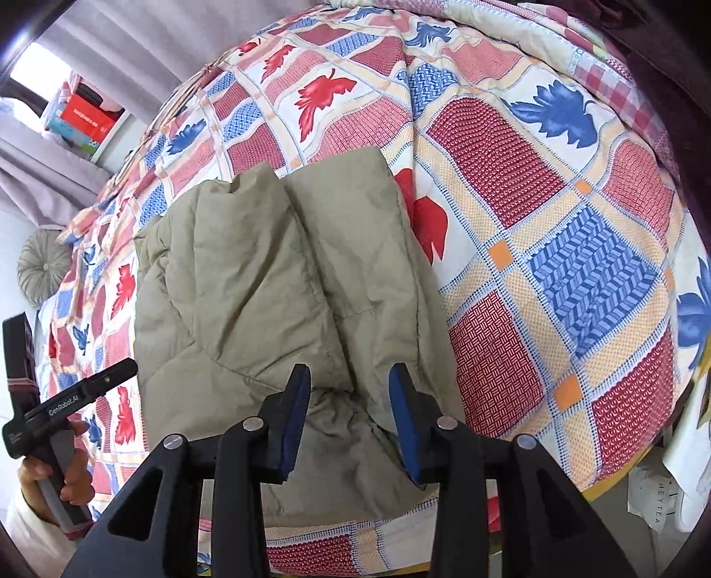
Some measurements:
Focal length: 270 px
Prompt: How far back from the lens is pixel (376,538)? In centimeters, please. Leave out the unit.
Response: 15.3

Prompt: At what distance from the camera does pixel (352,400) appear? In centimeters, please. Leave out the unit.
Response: 14.5

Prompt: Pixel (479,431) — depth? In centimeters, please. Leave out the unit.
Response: 15.6

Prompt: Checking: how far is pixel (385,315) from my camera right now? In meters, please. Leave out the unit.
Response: 0.141

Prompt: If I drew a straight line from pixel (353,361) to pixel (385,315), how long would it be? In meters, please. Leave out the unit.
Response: 0.031

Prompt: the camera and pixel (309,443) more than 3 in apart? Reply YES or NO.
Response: YES

